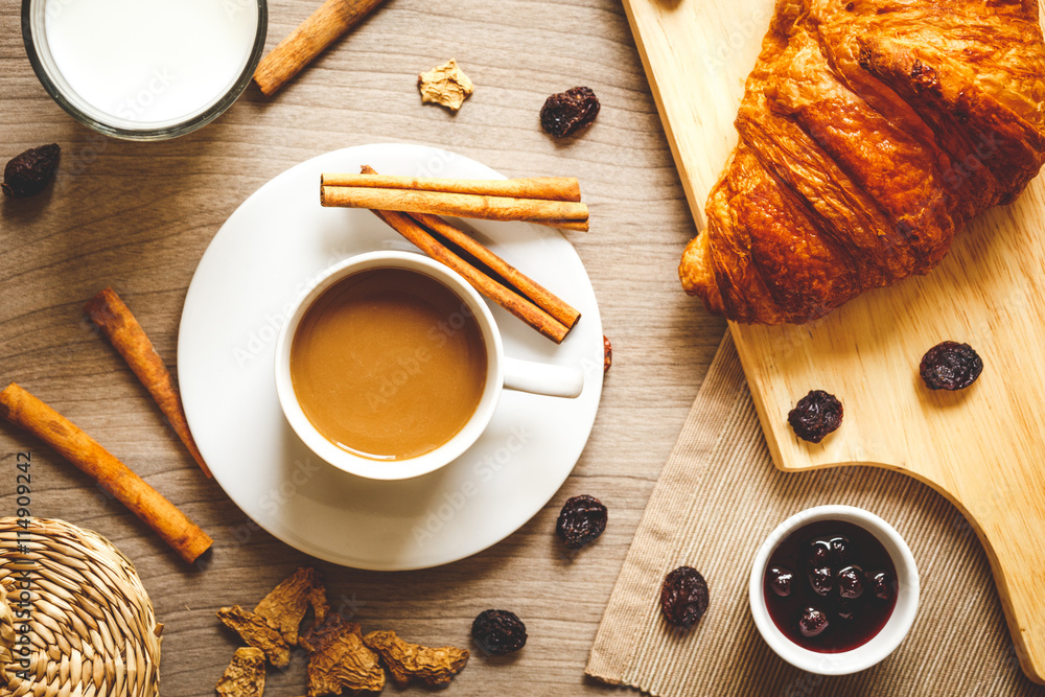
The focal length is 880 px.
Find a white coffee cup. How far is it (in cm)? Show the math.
Location: (490, 394)
Edge pixels: (277, 373), (580, 371)
Size in the image = √((580 − 277)² + (373 − 371)²) = 303 px
True size ≈ 9.8 cm
Depth = focal length × true size / size in the image = 880 × 9.8 / 303 = 28.5 cm
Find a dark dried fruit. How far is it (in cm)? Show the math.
Location: (683, 597)
Edge pixels: (680, 626), (687, 566)
Size in the image = √((687 − 680)² + (626 − 566)²) = 60 px
True size ≈ 2.3 cm
Depth = focal length × true size / size in the image = 880 × 2.3 / 60 = 33.7 cm
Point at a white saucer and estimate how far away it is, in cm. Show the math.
Location: (259, 423)
Edge pixels: (203, 257), (551, 530)
Size in the image = √((551 − 203)² + (530 − 257)²) = 442 px
True size ≈ 15.5 cm
Depth = focal length × true size / size in the image = 880 × 15.5 / 442 = 30.9 cm
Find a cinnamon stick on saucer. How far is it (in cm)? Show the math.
Location: (462, 198)
Edge pixels: (320, 189), (585, 206)
Size in the image = √((585 − 320)² + (206 − 189)²) = 266 px
True size ≈ 9.4 cm
Depth = focal length × true size / size in the image = 880 × 9.4 / 266 = 31.1 cm
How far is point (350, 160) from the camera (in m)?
0.31
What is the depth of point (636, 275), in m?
0.34
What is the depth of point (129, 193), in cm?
33.7
